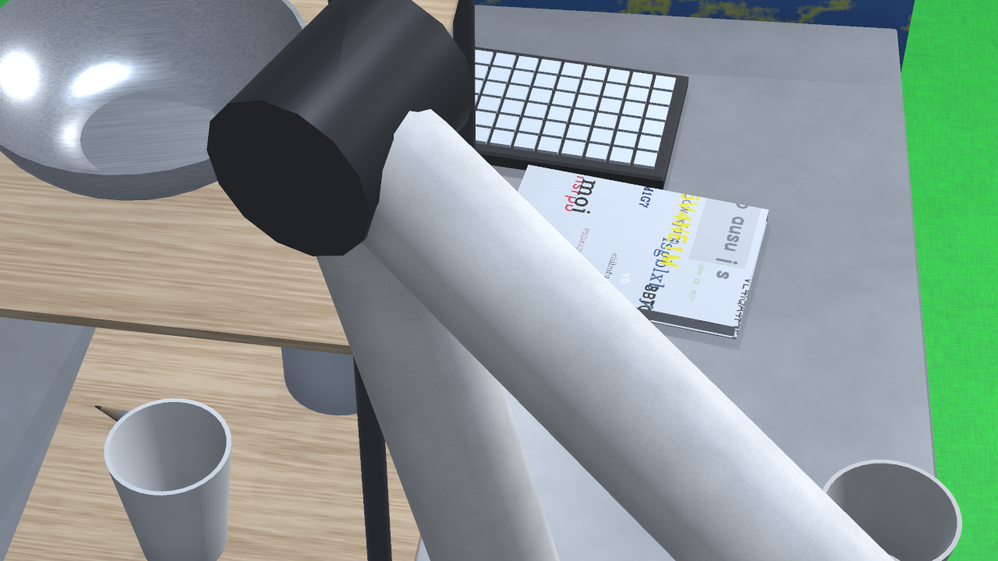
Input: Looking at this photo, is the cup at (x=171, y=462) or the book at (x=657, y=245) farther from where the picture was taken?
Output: the book
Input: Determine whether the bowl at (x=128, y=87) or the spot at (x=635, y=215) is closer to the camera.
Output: the bowl at (x=128, y=87)
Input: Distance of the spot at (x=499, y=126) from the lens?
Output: 5.1 feet
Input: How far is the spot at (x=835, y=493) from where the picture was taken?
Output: 4.0 feet
